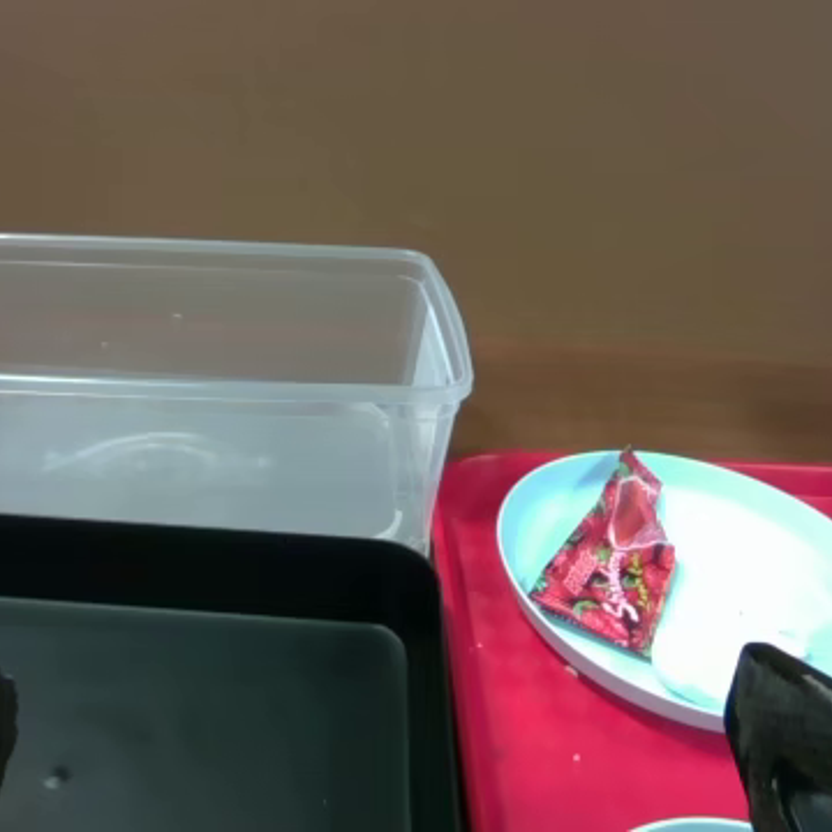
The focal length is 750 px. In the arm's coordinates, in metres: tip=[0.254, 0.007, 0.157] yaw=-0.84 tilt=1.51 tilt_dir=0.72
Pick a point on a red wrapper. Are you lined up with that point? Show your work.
Red wrapper: at (604, 581)
Where the gripper would land, going straight down: below the image
Error right in the image ≈ 0.118 m
Error up in the image ≈ 0.198 m
Image right, in the arm's axes = (cos(yaw), sin(yaw)) = (cos(-0.84), sin(-0.84)) = (0.667, -0.745)
Image up, in the arm's axes = (-sin(yaw), cos(yaw)) = (0.745, 0.667)
Move = error right × image right + error up × image up = 0.118 × (0.667, -0.745) + 0.198 × (0.745, 0.667) = (0.226, 0.044) m
Target = tip + move = (0.254, 0.007) + (0.226, 0.044) = (0.480, 0.051) m
Length of the move = √(0.226² + 0.044²) = 0.230 m
Lined up (within 0.02 m)? 0.230 ≥ 0.02, so no
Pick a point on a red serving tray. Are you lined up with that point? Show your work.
Red serving tray: at (578, 763)
Where the gripper would land, going straight down: below the image
Error right in the image ≈ 0.088 m
Error up in the image ≈ 0.110 m
Image right, in the arm's axes = (cos(yaw), sin(yaw)) = (cos(-0.84), sin(-0.84)) = (0.667, -0.745)
Image up, in the arm's axes = (-sin(yaw), cos(yaw)) = (0.745, 0.667)
Move = error right × image right + error up × image up = 0.088 × (0.667, -0.745) + 0.110 × (0.745, 0.667) = (0.141, 0.008) m
Target = tip + move = (0.254, 0.007) + (0.141, 0.008) = (0.395, 0.015) m
Length of the move = √(0.141² + 0.008²) = 0.141 m
Lined up (within 0.02 m)? 0.141 ≥ 0.02, so no
